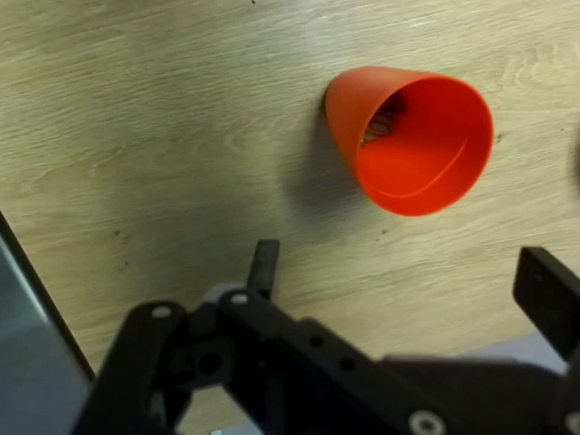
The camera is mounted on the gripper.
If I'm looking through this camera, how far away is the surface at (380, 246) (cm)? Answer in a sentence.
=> In this image, the depth of the surface at (380, 246) is roughly 42.4 cm.
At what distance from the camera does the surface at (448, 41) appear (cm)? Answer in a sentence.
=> The distance from the camera to the surface at (448, 41) comes out to 35.3 cm.
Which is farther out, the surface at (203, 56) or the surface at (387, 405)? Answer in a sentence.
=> Between the surface at (203, 56) and the surface at (387, 405), the one lying at greater depth is the surface at (203, 56).
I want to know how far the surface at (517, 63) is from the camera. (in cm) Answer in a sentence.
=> Looking through the camera, the surface at (517, 63) is about 37.0 cm away.
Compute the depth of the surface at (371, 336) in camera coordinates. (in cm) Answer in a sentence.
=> The surface at (371, 336) sits 47.1 cm from the camera.
